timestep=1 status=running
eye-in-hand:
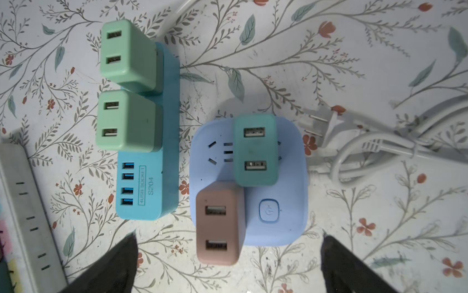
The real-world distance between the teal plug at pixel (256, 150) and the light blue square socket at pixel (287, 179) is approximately 2 in.
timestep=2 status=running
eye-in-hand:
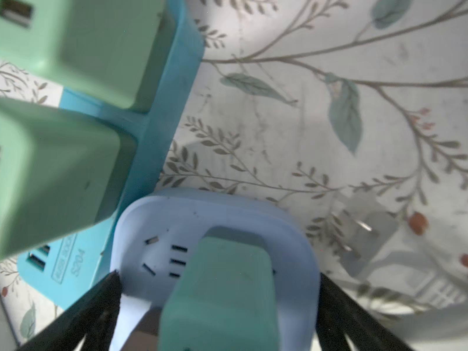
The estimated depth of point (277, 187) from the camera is 4 in.
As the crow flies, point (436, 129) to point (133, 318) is 7 in.
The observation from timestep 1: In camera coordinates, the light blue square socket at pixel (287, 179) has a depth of 6 in.
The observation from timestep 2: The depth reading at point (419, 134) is 4 in.
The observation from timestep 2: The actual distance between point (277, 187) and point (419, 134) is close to 3 in.
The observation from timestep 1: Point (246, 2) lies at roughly 8 in from the camera.
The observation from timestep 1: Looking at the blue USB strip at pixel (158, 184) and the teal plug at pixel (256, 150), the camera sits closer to the teal plug.
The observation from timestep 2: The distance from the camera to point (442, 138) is 4 in.
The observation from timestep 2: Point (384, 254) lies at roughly 4 in from the camera.
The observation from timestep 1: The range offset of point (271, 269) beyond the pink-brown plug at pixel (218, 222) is 3 in.
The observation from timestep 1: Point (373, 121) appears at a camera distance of 7 in.
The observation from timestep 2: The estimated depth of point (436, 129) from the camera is 4 in.
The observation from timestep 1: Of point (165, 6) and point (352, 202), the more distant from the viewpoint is point (165, 6).
